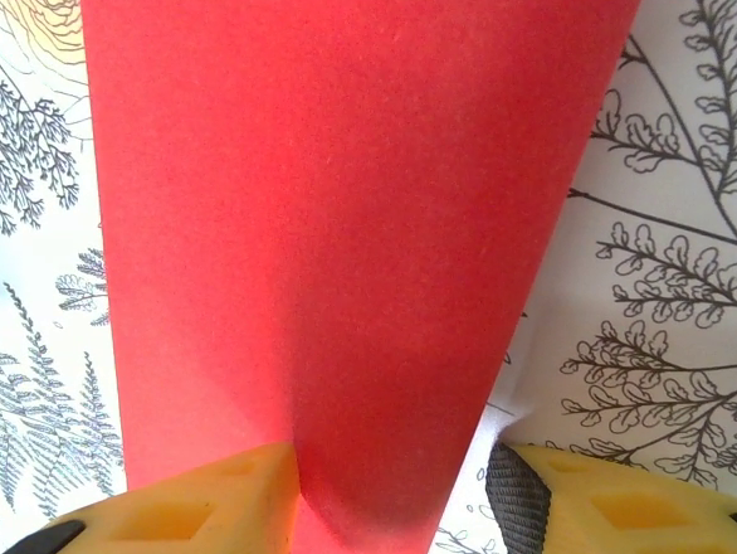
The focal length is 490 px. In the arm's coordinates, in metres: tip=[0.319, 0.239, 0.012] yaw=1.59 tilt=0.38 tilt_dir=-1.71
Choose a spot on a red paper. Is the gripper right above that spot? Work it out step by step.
Red paper: at (337, 156)
Where the gripper would land: (404, 462)
Offset right in the picture ≈ -0.010 m
Offset up in the picture ≈ 0.057 m
Picture right, in the arm's axes = (cos(yaw), sin(yaw)) = (cos(1.59), sin(1.59)) = (-0.019, 1.000)
Picture up, in the arm's axes = (-sin(yaw), cos(yaw)) = (-1.000, -0.019)
Move = offset right · picture right + offset up · picture up = -0.010 · (-0.019, 1.000) + 0.057 · (-1.000, -0.019) = (-0.057, -0.011) m
Target = tip + move = (0.319, 0.239) + (-0.057, -0.011) = (0.262, 0.228) m
Length of the move = √((-0.057)² + (-0.011)²) = 0.058 m
Lined up (within 0.02 m)? 0.058 ≥ 0.02, so no
